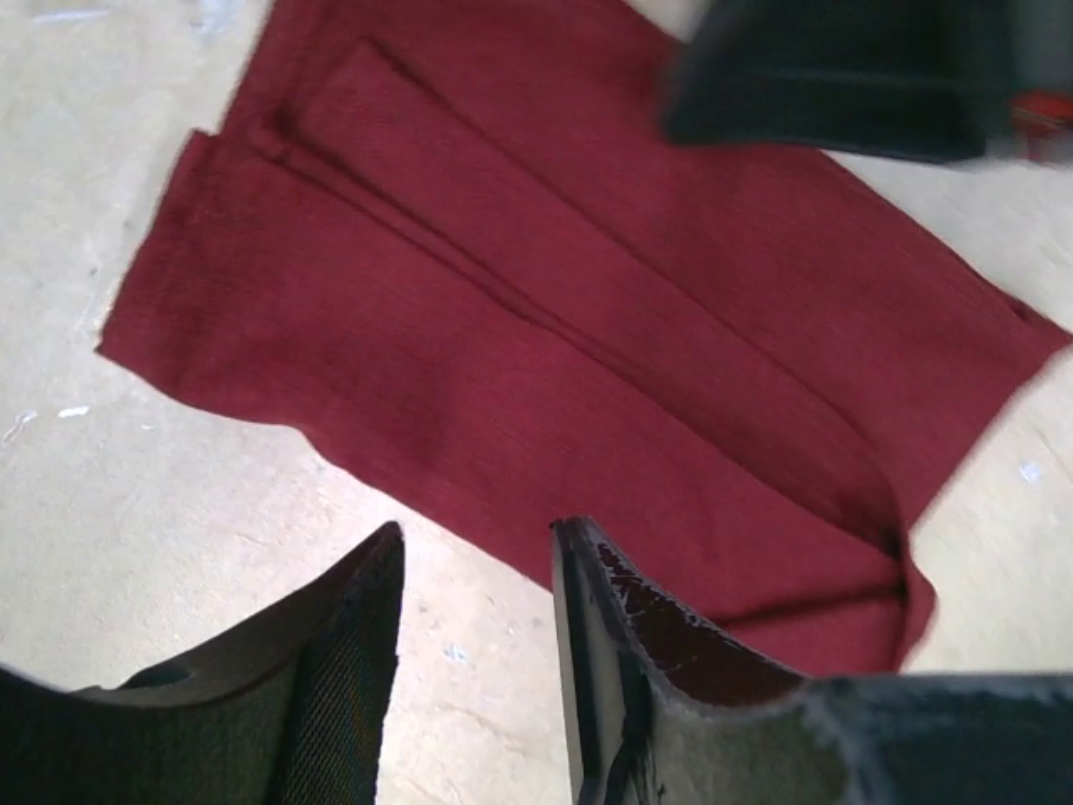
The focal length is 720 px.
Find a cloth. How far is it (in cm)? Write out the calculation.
Position in the image: (562, 317)
Endpoints: (228, 115), (947, 476)
Apparent size = sqrt((947 - 228)**2 + (476 - 115)**2) = 805 px
True size ~ 24.8 cm
Depth = focal length * true size / apparent size = 720 * 24.8 / 805 = 22.2 cm
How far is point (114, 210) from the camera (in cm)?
20.6
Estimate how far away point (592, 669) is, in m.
0.096
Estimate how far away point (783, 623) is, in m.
0.240
